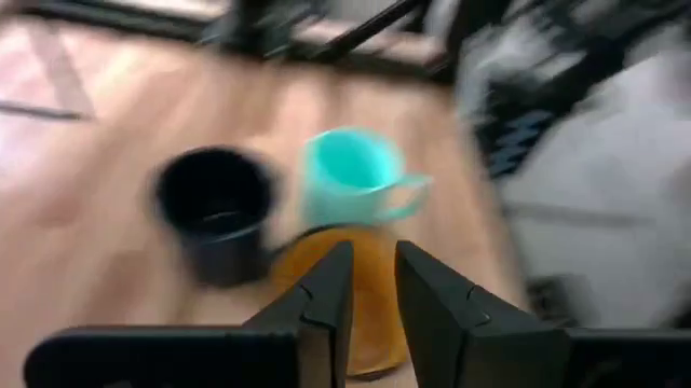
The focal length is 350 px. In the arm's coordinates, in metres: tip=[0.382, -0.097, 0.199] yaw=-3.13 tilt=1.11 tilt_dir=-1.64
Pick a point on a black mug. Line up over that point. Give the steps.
Black mug: at (216, 210)
Where the gripper would land: below the image
Gap right in the image ≈ -0.121 m
Gap up in the image ≈ 0.180 m
Image right, in the arm's axes = (cos(yaw), sin(yaw)) = (cos(-3.13), sin(-3.13)) = (-1.000, -0.012)
Image up, in the arm's axes = (-sin(yaw), cos(yaw)) = (0.012, -1.000)
Move = gap right · image right + gap up · image up = -0.121 · (-1.000, -0.012) + 0.180 · (0.012, -1.000) = (0.123, -0.179) m
New position = tip + move = (0.382, -0.097) + (0.123, -0.179) = (0.505, -0.276) m
Length of the move = √(0.123² + (-0.179)²) = 0.217 m
Lined up before moving (within 0.02 m)? 0.217 ≥ 0.02, so no
